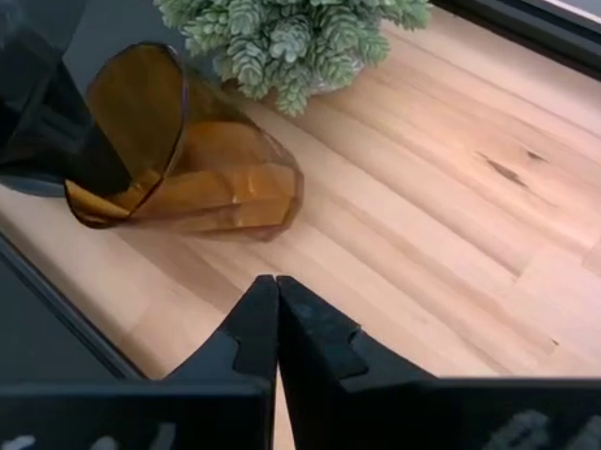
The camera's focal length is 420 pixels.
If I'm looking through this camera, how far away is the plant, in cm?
21.1
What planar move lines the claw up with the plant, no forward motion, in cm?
right: 1.5 / up: 6.9
